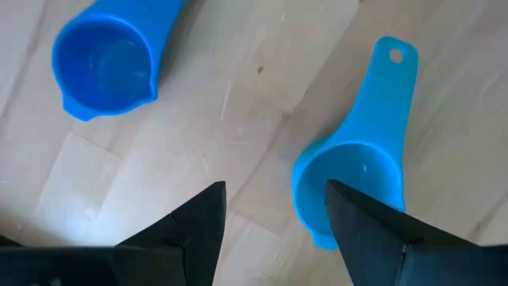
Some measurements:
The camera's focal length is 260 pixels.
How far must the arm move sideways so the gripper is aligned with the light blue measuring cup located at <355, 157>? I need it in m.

It's 0.057 m right.

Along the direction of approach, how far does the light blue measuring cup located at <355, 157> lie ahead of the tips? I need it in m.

Approx. 0.065 m.

